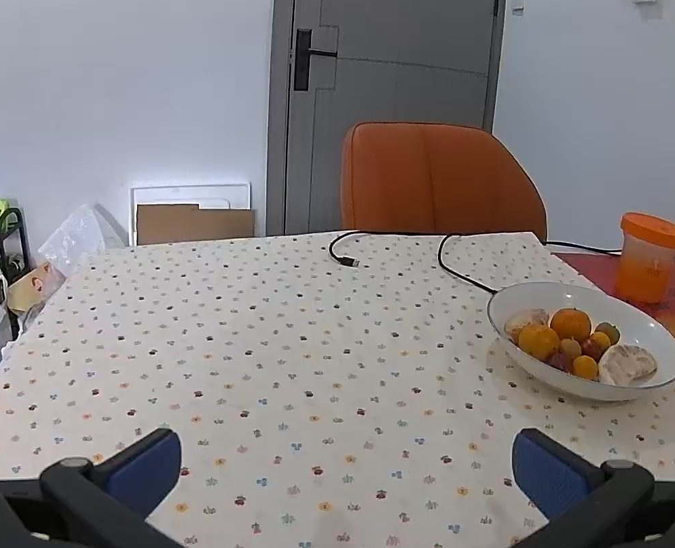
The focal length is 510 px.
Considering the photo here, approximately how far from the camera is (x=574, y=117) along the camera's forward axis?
55.72 inches

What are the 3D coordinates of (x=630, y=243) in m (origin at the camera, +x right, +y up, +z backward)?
(0.402, 0.049, -0.614)

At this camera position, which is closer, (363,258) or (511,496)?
(511,496)

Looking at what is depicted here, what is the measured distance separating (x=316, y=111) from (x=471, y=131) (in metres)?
0.96

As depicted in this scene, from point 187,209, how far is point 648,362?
5.423ft

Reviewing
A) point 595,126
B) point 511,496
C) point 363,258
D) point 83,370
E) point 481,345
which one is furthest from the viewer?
point 595,126

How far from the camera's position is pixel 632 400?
398mm

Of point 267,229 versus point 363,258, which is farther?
point 267,229

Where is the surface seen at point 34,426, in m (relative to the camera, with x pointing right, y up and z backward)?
(-0.235, -0.113, -0.326)

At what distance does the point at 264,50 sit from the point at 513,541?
178.7cm

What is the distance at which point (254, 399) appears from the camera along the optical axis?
387 millimetres

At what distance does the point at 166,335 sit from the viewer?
46.8cm

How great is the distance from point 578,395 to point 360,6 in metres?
1.71

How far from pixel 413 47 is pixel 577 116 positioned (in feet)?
2.30

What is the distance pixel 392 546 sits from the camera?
0.26 meters

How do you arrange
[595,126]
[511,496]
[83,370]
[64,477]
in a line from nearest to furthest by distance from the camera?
1. [64,477]
2. [511,496]
3. [83,370]
4. [595,126]

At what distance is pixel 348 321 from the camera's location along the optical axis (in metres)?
0.51

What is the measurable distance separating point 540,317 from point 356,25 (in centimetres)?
157.2

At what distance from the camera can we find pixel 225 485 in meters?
0.30

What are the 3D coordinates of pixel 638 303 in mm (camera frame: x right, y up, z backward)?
(419, -34, -614)

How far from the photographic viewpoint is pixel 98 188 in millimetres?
1771

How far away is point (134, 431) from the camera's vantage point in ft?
1.10
